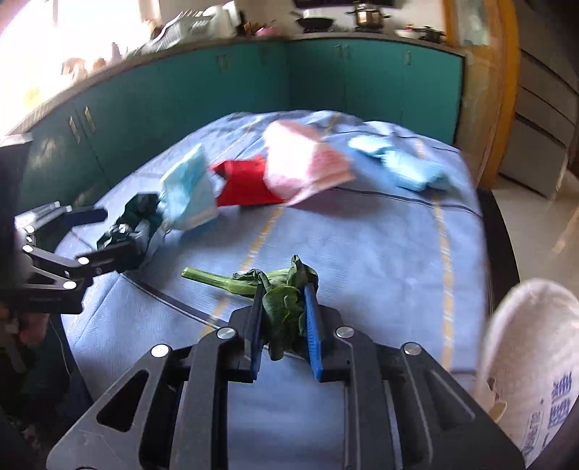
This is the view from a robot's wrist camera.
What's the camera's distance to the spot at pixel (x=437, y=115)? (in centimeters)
112.4 cm.
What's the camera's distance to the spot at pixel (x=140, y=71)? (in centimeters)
49.6 cm.
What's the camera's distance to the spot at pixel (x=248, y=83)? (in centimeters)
104.8 cm.
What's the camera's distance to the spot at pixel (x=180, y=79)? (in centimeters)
66.9 cm.
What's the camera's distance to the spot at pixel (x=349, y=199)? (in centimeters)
21.2 cm.
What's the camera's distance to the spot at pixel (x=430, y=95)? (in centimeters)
105.0 cm.
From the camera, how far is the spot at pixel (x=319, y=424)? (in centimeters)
8.7 cm.
